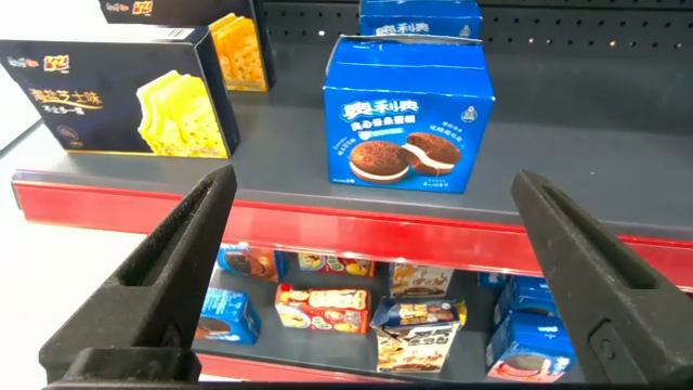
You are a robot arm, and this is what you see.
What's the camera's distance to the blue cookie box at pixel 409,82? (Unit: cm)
21.8 centimeters
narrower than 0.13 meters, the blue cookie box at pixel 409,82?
yes
